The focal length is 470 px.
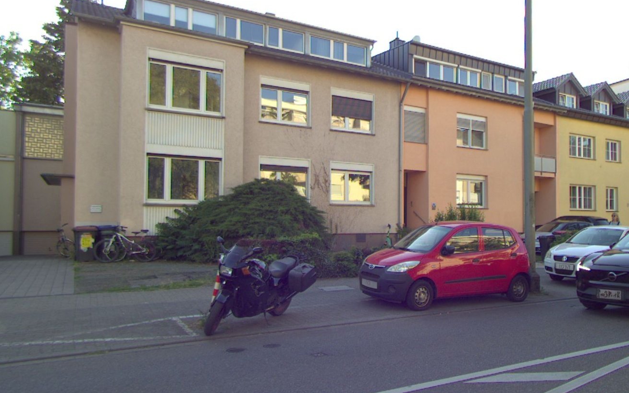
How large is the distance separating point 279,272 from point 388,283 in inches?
77.8

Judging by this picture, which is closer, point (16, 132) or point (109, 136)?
point (109, 136)

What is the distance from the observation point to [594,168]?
28723 millimetres

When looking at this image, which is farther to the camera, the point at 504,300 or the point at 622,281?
the point at 504,300

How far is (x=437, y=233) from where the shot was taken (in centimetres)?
982

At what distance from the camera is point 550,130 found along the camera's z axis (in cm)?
2722

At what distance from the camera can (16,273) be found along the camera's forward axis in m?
11.9

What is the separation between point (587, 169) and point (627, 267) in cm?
2405

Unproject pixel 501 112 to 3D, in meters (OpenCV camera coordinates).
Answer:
(10.22, -4.43, 25.23)

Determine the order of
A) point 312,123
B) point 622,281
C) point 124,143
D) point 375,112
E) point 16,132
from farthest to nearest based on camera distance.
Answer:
point 16,132 → point 375,112 → point 312,123 → point 124,143 → point 622,281

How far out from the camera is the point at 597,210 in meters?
28.7

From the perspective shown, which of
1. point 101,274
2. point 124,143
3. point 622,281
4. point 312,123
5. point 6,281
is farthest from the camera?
point 312,123

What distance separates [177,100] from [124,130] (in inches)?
149

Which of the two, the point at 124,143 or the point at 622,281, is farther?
the point at 124,143

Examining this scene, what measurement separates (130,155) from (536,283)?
1287cm

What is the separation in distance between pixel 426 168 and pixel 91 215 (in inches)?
571

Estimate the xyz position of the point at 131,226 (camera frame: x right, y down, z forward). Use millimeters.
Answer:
(-5992, 948, 16065)

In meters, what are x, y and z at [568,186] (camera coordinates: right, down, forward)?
(15.57, -0.62, 27.89)

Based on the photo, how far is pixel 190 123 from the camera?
1702 centimetres

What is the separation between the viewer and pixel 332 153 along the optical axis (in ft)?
67.5

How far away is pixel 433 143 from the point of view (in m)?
23.0

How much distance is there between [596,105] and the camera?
30484mm

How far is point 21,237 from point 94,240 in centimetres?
1337
